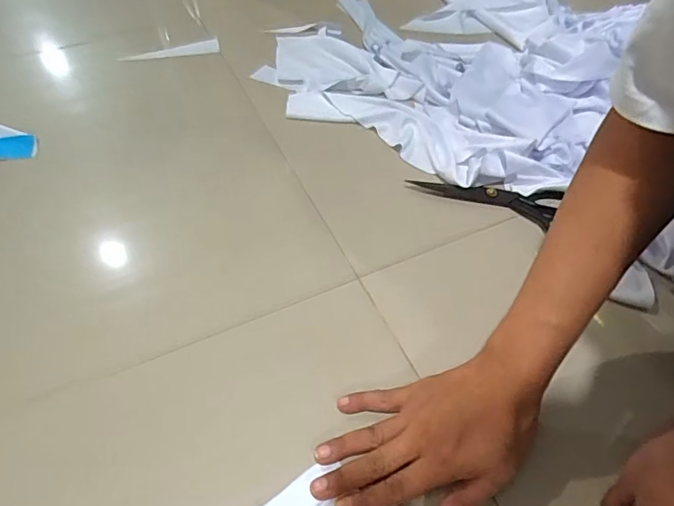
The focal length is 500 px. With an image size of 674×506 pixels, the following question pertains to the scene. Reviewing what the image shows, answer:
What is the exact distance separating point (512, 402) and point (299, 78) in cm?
54.5

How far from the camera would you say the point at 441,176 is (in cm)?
61.8

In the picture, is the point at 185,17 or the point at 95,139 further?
the point at 185,17

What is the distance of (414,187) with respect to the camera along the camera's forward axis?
0.614 meters

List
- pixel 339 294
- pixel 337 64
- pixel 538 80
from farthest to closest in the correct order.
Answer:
pixel 337 64, pixel 538 80, pixel 339 294

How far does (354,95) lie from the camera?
2.368 ft

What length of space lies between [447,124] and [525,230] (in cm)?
19.1

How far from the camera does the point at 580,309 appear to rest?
15.29 inches

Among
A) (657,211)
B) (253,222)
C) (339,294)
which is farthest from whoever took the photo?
(253,222)

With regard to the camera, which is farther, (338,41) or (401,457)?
(338,41)

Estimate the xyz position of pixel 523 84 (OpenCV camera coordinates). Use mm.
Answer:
(250, -226, 670)

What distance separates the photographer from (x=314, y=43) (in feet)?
2.618

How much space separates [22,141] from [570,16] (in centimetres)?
84.6

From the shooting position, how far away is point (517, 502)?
16.31 inches

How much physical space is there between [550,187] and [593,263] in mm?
249

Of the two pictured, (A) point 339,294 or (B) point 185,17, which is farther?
(B) point 185,17

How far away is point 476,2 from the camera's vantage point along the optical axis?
0.858 metres

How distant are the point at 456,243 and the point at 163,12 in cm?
91.2

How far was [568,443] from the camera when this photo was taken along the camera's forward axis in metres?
0.436

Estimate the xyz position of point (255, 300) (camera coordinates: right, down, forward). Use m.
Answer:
(-0.097, 0.056, 0.591)

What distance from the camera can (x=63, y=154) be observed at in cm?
70.1

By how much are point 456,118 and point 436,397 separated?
41.1 centimetres

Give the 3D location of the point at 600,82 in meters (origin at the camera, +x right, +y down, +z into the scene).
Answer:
(0.335, -0.217, 0.632)
